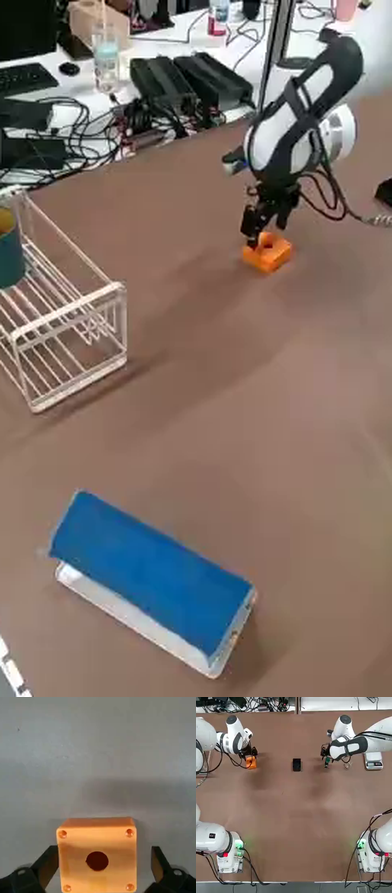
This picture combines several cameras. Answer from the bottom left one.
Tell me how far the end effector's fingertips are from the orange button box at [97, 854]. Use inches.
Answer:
0.4 in
